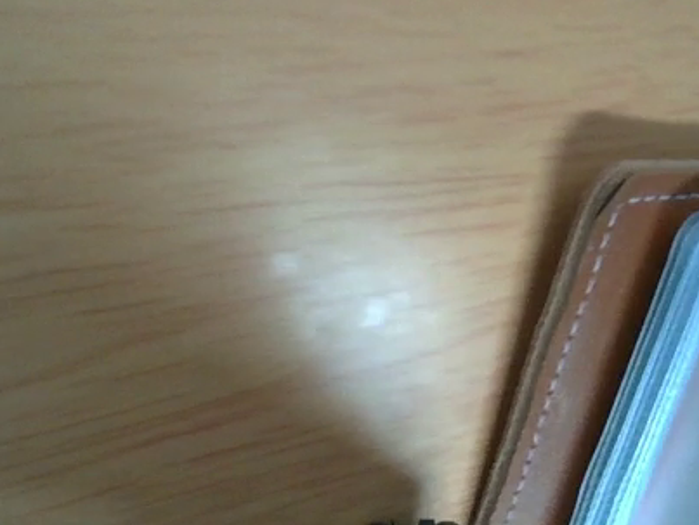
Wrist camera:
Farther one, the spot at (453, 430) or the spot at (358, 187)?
spot at (453, 430)
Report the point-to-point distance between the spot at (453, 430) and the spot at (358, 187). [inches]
1.5
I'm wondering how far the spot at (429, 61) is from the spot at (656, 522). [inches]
3.1
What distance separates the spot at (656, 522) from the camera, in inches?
3.9
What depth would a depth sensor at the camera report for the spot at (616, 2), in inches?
2.8
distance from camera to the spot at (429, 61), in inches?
2.6
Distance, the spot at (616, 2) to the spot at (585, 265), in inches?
1.1
